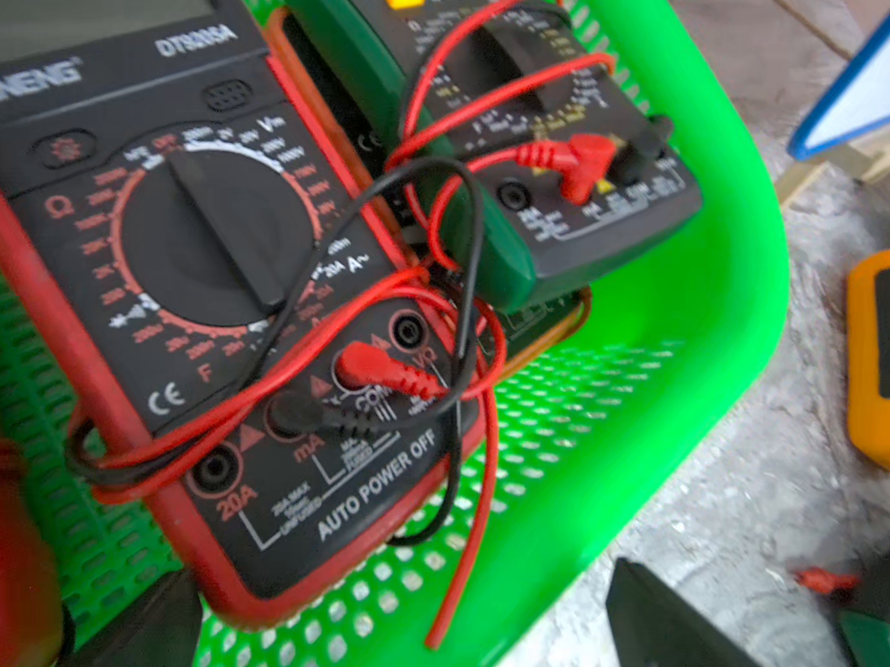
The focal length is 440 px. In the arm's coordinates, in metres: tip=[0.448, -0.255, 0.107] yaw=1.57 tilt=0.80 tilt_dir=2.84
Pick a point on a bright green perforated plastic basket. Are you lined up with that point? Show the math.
Bright green perforated plastic basket: pixel (612, 406)
Going straight down, the gripper lands at: (404, 583)
Gap right in the image ≈ 0.071 m
Gap up in the image ≈ 0.040 m
Image right, in the arm's axes = (cos(yaw), sin(yaw)) = (cos(1.57), sin(1.57)) = (0.001, 1.000)
Image up, in the arm's axes = (-sin(yaw), cos(yaw)) = (-1.000, 0.001)
Move = gap right * image right + gap up * image up = 0.071 * (0.001, 1.000) + 0.040 * (-1.000, 0.001) = (-0.040, 0.071) m
Goal = tip + move = (0.448, -0.255) + (-0.040, 0.071) = (0.408, -0.184) m
Distance to move = sqrt((-0.040)^2 + 0.071^2) = 0.081 m
Lined up (within 0.02 m)? 0.081 >= 0.02, so no
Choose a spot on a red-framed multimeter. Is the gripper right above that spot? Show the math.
Red-framed multimeter: pixel (148, 176)
Going straight down, the gripper lands at: (404, 583)
Gap right in the image ≈ -0.061 m
Gap up in the image ≈ 0.082 m
Image right, in the arm's axes = (cos(yaw), sin(yaw)) = (cos(1.57), sin(1.57)) = (0.001, 1.000)
Image up, in the arm's axes = (-sin(yaw), cos(yaw)) = (-1.000, 0.001)
Move = gap right * image right + gap up * image up = -0.061 * (0.001, 1.000) + 0.082 * (-1.000, 0.001) = (-0.082, -0.061) m
Goal = tip + move = (0.448, -0.255) + (-0.082, -0.061) = (0.366, -0.316) m
Distance to move = sqrt((-0.082)^2 + (-0.061)^2) = 0.102 m
Lined up (within 0.02 m)? 0.102 >= 0.02, so no
